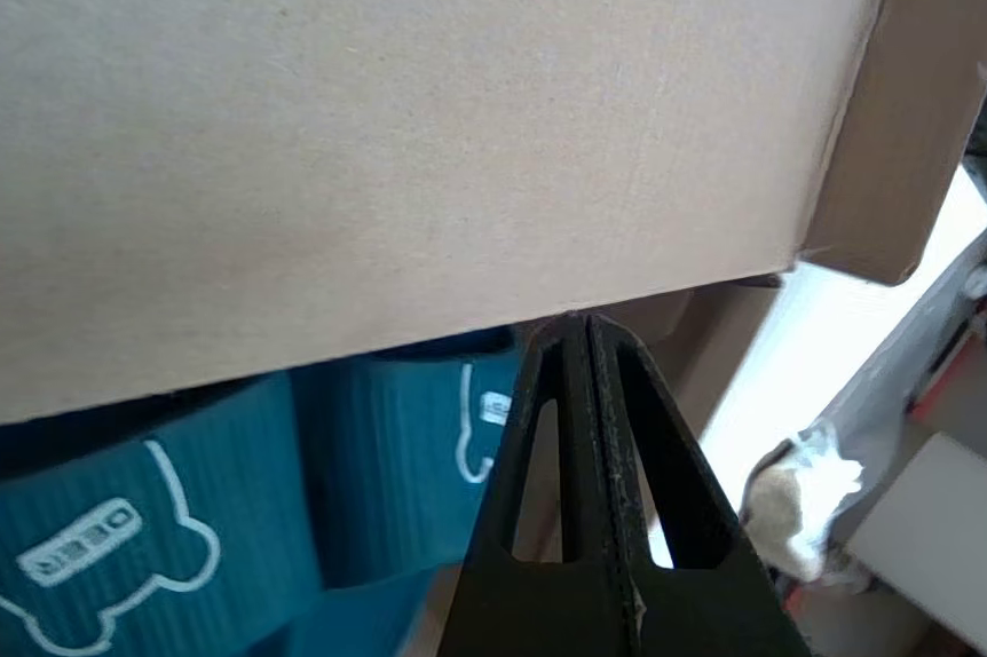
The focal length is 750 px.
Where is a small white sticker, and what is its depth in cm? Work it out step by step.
Position in the image: (109, 524)
Edge pixels: (29, 577), (135, 509)
Apparent span = √((135 − 29)² + (577 − 509)²) = 126 px
Physical span ≈ 2.8 cm
Depth = focal length × physical span ÷ apparent span = 750 × 2.8 ÷ 126 = 16.7 cm
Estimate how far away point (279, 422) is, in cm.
20.4
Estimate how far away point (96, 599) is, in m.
0.182
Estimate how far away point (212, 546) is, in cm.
19.5
